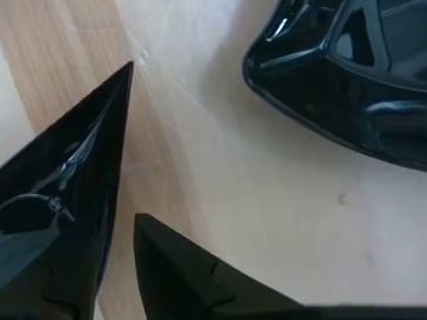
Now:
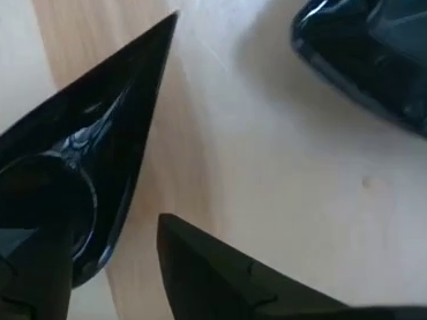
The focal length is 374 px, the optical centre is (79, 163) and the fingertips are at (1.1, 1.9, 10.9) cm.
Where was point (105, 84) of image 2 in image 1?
[77, 129]
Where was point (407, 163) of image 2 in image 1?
[378, 178]
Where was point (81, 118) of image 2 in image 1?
[58, 160]
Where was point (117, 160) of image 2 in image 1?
[94, 193]
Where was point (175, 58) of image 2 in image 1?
[143, 96]
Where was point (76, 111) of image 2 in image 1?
[53, 154]
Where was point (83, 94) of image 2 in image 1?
[59, 137]
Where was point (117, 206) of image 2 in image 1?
[99, 235]
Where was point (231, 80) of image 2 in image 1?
[199, 111]
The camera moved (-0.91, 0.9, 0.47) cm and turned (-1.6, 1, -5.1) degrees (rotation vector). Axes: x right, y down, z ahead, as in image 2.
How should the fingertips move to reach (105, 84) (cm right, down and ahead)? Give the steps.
In image 1: (77, 129)
Lens distortion: small
Without the rotation = (77, 129) rotated by (1.6, -1, 5.1) degrees = (74, 118)
Disparity in y = 118 - 84 = 34 px
Pixels from centre = 118 - 163 = -45 px
Depth = (focal length · move down - pixels from centre · move ahead) / disparity = (374 · 0.9 - (-45) · 0.47) / 34 = (336.6 - (-21.15)) / 34 = 357.75 / 34 = 10.5 cm
Right of the camera = (x - centre x) · depth / focal length = (105 - 79) · 10.5 / 374 = 0.7 cm
Down from the camera = (y - centre y) · depth / focal length = (84 - 163) · 10.5 / 374 = -2.2 cm
Offset = (right, down, depth) - fingertips = (0.7, -2.2, 10.5) - (1.1, 1.9, 10.9) = (-0.4, -4.1, -0.4) cm
Between the fingers? no
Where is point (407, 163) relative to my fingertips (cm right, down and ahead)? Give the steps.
In image 1: (378, 178)
Lens distortion: small
Without the rotation = (378, 178) rotated by (1.6, -1, 5.1) degrees = (365, 193)
Disparity in x = 365 - 407 = -42 px
Pixels from centre = 365 - 79 = 286 px
Depth = (focal length · move right - pixels from centre · move ahead) / disparity = (374 · (-0.91) - 286 · 0.47) / (-42) = (-340.34 - 134.42) / (-42) = -474.76 / (-42) = 11.3 cm
Right of the camera ≈ 10.1 cm
Down from the camera ≈ 0.0 cm
Offset = (right, down, depth) - fingertips = (10.1, 0.0, 11.3) - (1.1, 1.9, 10.9) = (9.0, -1.9, 0.4) cm
Between the fingers? no
